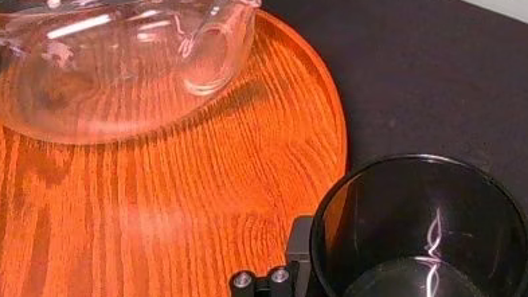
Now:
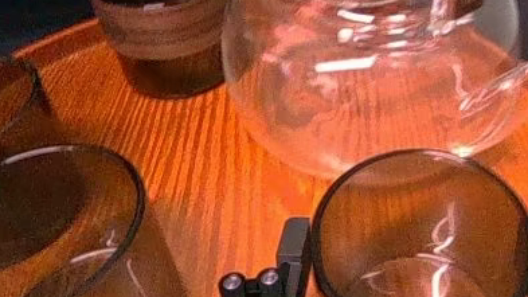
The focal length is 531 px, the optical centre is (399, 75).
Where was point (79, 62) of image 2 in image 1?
out of view
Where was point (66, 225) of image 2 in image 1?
out of view
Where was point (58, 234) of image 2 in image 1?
out of view
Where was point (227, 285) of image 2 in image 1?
on the gripper
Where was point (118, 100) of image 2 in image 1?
out of view
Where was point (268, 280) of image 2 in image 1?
on the gripper
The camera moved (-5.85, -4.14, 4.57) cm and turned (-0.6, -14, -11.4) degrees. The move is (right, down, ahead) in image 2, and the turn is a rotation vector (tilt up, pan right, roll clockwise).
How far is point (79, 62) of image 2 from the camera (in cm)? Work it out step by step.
Match in image 1: out of view, so can't triangulate
Depth ≈ 32.5 cm
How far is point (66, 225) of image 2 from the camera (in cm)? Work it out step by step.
Match in image 1: out of view, so can't triangulate
Depth ≈ 20.6 cm
